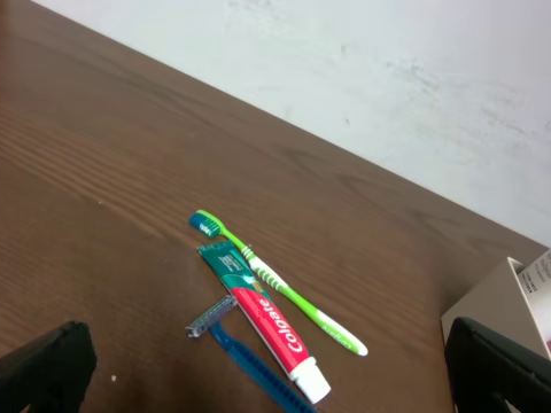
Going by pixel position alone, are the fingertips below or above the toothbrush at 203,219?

Below.

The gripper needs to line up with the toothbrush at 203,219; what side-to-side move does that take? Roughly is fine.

Left: 5 centimeters.

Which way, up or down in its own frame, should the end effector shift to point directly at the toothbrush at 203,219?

Down.

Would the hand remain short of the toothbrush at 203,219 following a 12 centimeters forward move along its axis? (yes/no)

Yes.

